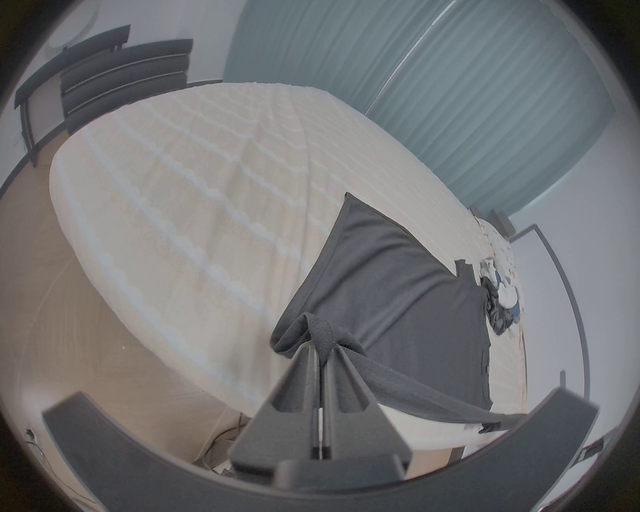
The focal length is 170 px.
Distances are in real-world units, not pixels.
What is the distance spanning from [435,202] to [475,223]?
75.9 cm

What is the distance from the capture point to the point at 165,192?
169mm

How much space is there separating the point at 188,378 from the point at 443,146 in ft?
6.09

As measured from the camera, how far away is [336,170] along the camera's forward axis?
0.36m

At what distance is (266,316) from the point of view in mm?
168

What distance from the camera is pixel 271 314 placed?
17.1 cm

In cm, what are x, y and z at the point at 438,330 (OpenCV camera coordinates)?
(22.9, 14.2, 27.4)

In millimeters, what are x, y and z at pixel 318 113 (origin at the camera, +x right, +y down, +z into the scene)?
(-3, -534, 536)

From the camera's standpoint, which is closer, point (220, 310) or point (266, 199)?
point (220, 310)

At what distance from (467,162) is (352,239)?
5.537ft

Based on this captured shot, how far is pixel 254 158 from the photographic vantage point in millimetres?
267

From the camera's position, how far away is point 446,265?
411 millimetres

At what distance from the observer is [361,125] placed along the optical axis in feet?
2.34

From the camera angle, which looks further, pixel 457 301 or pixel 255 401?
pixel 457 301

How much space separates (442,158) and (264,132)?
1587 mm

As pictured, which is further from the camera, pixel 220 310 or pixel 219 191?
pixel 219 191

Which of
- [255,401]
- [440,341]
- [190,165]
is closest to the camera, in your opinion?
[255,401]

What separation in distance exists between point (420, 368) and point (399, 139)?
164.9cm

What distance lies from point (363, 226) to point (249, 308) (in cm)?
23.0

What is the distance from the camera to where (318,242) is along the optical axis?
244 mm

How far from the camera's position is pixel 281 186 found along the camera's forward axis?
0.870 ft

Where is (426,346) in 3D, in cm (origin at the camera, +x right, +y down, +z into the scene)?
(18.1, 15.2, 24.2)

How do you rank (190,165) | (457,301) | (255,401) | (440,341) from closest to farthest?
(255,401), (190,165), (440,341), (457,301)
